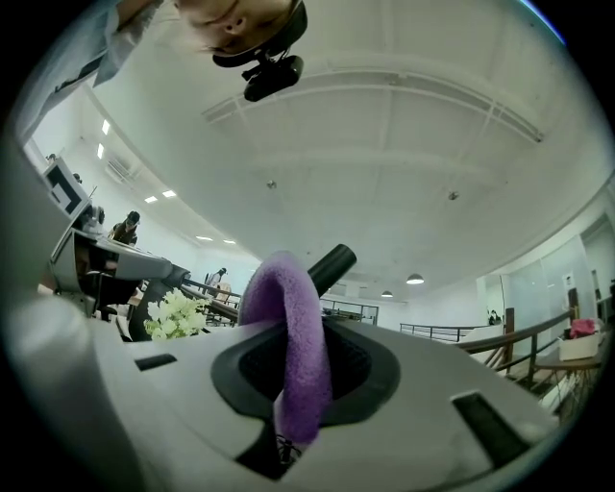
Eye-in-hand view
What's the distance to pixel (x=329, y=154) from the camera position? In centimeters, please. About 235.2 cm
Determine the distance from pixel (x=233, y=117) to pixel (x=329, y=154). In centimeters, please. About 182.1 cm
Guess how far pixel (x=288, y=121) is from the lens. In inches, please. About 75.9 in
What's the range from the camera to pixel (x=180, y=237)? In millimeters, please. About 5454 mm
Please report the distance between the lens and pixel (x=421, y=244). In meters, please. About 3.721 m
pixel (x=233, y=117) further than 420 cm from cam Nope
